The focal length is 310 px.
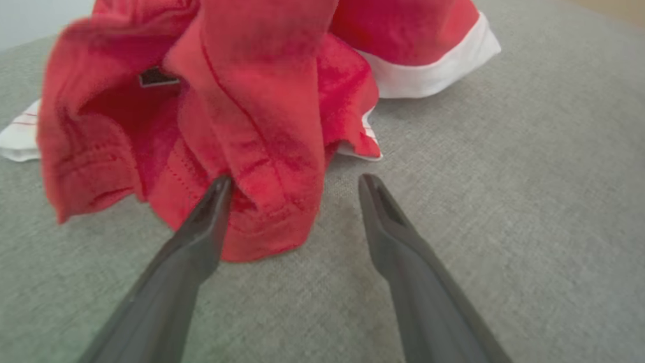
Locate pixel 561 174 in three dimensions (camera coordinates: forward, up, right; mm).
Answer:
(160, 4, 118)

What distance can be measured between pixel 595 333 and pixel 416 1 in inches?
5.24

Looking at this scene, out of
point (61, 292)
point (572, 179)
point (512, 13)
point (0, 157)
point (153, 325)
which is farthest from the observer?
point (512, 13)

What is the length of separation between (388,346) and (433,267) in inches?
1.30

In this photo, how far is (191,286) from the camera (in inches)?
2.87

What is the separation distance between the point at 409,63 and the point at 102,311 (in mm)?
141

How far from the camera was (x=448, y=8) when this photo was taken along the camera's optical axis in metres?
0.119

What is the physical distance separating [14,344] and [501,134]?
8.32 inches

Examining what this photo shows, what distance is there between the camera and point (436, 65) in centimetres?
13.4

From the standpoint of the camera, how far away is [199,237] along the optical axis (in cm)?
7.7

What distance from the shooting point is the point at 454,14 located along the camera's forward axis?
0.440ft

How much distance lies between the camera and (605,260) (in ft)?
0.433

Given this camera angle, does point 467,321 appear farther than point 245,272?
No

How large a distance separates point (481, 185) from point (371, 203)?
2.81 inches

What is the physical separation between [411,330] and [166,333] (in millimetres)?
54

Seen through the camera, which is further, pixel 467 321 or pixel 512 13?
pixel 512 13

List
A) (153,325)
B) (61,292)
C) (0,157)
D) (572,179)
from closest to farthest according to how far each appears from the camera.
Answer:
1. (153,325)
2. (61,292)
3. (0,157)
4. (572,179)

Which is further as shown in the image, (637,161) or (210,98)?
(637,161)

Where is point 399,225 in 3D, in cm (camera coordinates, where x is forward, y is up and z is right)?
(8.8, -1.2, 2.1)

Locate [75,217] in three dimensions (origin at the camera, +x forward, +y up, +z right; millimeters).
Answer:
(95, -12, -83)

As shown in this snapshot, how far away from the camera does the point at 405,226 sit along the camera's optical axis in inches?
3.45

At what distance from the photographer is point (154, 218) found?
0.101 meters

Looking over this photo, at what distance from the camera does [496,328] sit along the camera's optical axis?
0.341ft
